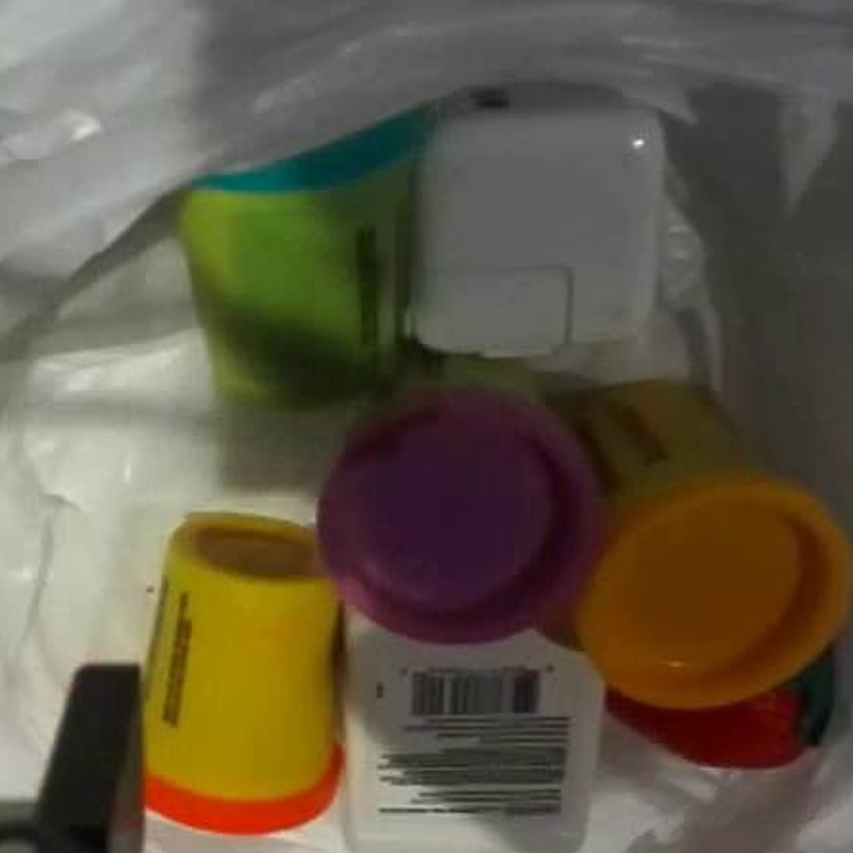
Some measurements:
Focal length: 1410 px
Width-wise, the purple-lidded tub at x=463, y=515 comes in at 5.1 centimeters.
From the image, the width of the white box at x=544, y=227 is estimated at 4.4 centimeters.
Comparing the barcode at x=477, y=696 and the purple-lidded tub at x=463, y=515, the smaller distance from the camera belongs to the purple-lidded tub.
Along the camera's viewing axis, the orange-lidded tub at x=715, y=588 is 26.0 centimeters out.
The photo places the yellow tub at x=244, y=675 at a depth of 28.8 centimeters.
